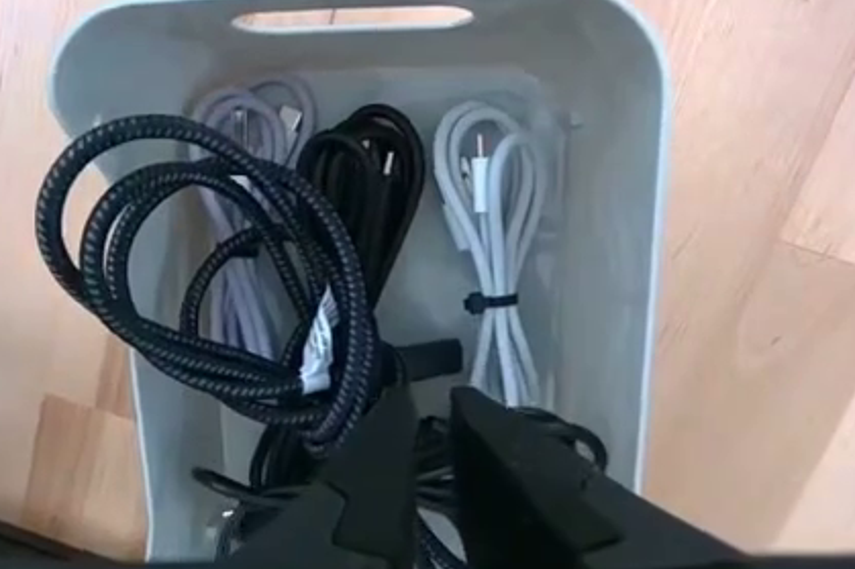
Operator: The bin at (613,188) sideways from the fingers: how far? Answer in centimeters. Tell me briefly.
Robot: From here, 5.4 centimetres right.
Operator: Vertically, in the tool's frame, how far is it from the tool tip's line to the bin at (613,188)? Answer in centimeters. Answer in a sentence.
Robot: Jog 2.3 centimetres up.
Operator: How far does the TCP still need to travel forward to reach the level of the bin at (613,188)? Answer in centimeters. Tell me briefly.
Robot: 8.7 centimetres from the fingertips.
